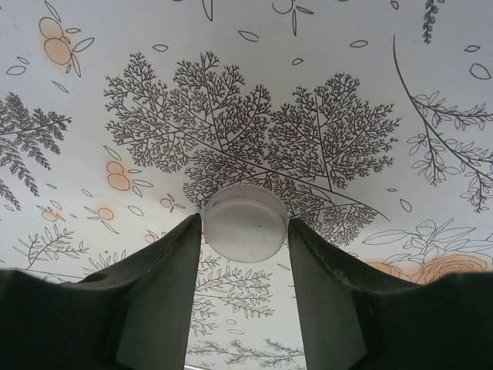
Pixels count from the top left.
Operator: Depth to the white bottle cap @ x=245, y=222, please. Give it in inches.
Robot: 5.3 in.
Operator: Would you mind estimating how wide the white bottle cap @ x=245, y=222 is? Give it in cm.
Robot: 3.9 cm.
